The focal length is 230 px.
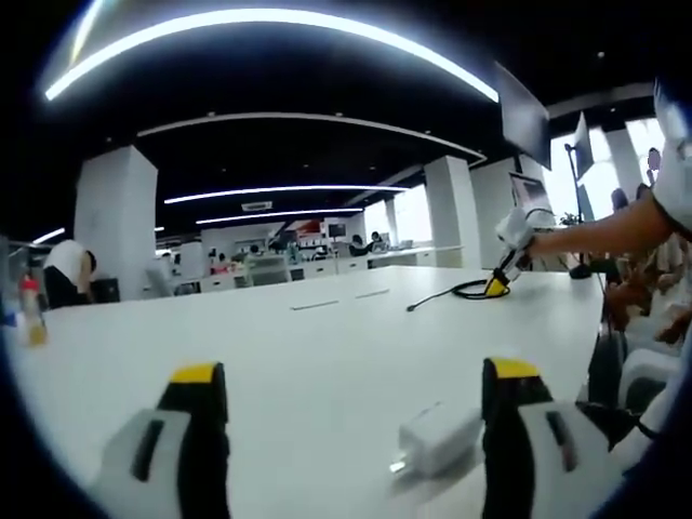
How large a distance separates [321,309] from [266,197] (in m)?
5.649

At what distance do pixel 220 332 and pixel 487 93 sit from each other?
10.459 feet

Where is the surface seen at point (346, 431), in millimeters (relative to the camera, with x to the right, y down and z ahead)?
(-3, 138, 143)

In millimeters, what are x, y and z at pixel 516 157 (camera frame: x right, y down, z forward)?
(770, -471, 769)

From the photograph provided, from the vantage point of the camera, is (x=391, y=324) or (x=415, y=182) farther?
(x=415, y=182)

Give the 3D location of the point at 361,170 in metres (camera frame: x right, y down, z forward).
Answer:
(0.256, -2.036, 4.967)

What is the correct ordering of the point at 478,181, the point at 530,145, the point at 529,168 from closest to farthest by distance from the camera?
the point at 530,145, the point at 529,168, the point at 478,181

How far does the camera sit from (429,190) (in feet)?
15.880

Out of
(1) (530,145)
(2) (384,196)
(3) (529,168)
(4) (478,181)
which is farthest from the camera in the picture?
(2) (384,196)

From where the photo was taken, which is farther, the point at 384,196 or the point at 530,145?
the point at 384,196

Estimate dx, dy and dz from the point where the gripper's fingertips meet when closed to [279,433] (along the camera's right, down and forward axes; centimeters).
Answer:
(-5.6, 9.4, 1.6)

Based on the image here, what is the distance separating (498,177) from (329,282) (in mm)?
5023

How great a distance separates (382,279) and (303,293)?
0.337 metres

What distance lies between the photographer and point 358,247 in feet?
12.693

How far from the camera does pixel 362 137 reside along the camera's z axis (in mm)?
3590

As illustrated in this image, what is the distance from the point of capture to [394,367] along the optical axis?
0.244m

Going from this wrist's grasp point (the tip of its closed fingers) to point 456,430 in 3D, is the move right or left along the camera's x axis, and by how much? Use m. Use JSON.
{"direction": "right", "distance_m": 0.062}

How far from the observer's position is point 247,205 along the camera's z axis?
5.462m

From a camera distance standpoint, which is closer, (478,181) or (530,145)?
(530,145)

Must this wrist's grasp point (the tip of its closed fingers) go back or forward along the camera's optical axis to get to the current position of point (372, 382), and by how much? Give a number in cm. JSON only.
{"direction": "forward", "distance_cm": 9.3}

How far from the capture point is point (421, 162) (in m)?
4.820

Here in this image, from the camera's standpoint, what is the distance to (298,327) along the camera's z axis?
1.423 ft

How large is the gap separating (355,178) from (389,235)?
176.1cm

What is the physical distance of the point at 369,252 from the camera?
3.972 meters

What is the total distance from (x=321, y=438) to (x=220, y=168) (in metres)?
4.583

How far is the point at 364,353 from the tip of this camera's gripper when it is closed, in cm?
18.7

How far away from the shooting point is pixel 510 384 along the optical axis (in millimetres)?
63
